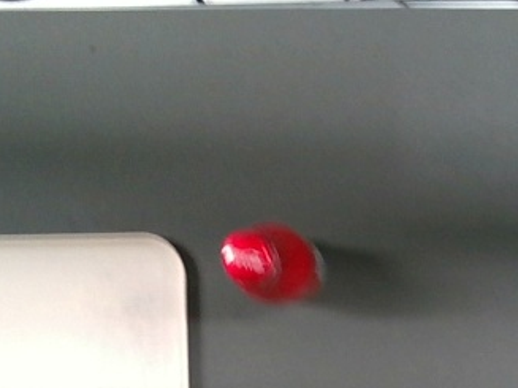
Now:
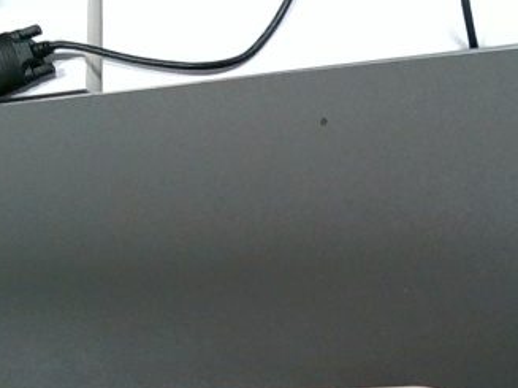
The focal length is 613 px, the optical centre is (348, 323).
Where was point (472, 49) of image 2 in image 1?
[200, 5]
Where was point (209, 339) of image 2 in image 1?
[13, 202]
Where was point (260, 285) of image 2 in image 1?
[48, 166]
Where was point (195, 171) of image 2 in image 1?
[0, 79]
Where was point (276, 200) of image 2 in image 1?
[59, 105]
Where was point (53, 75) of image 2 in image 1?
out of view
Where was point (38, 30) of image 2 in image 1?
out of view
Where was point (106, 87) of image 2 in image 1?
out of view
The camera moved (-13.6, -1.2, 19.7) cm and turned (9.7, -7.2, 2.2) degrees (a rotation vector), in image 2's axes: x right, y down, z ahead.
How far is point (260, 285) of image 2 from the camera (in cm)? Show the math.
Match in image 1: (48, 166)
Lens distortion: small
Corrected for the turn = (48, 166) rotated by (-9.7, 7.2, -2.2) degrees = (141, 287)
Parallax in x = 141 - 260 = -119 px
Pixels from centre = 141 - 348 = -207 px
Depth = (focal length * move right - pixels from centre * move ahead) / parallax = (613 * (-13.6) - (-207) * 19.7) / (-119) = (-8336.8 - (-4077.9)) / (-119) = -4258.9 / (-119) = 35.8 cm
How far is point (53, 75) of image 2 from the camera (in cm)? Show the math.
Match in image 1: out of view, so can't triangulate
Estimated depth ≈ 39.8 cm
